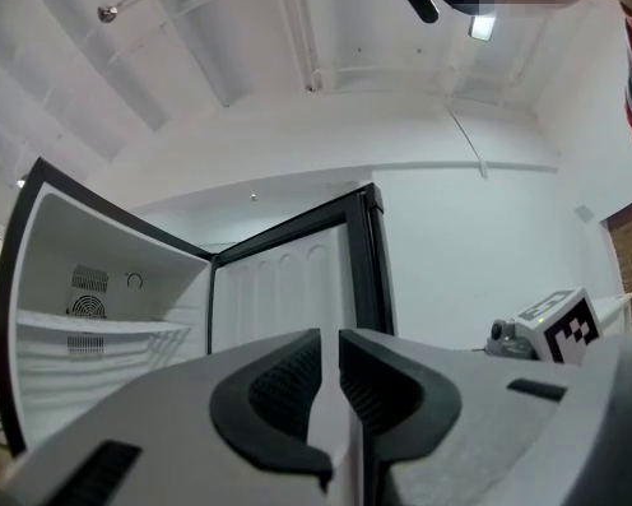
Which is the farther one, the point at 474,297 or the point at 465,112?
the point at 465,112

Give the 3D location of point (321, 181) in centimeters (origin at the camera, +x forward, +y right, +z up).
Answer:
(169.8, 4.8, 66.0)

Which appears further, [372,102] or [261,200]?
[261,200]

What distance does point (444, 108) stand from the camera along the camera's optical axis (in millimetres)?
1521

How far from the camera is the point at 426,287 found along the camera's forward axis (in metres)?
1.239

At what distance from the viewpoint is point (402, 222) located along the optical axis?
1372mm

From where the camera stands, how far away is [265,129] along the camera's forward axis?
1827mm

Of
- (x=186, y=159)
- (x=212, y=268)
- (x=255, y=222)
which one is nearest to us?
(x=212, y=268)

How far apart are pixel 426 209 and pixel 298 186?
116.0 cm

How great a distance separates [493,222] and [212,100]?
3.516 metres

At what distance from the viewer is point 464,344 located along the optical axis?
3.615 feet

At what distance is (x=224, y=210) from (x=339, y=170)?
340.4 centimetres

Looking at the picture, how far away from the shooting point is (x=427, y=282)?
1244 mm

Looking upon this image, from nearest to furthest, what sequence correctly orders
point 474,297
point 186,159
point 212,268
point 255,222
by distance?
point 212,268
point 474,297
point 186,159
point 255,222

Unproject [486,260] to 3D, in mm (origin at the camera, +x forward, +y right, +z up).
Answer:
(1186, 1322, -84)

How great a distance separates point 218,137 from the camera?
6.424 ft

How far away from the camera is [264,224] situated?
3.924m

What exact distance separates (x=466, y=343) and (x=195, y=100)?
415.1cm

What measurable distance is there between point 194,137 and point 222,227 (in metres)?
2.221

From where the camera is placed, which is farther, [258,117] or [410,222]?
[258,117]

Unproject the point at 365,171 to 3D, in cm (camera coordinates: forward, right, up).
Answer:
(154.7, 42.3, 71.1)

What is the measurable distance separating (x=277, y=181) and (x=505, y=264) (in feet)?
6.902

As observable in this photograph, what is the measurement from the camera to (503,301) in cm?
109.1
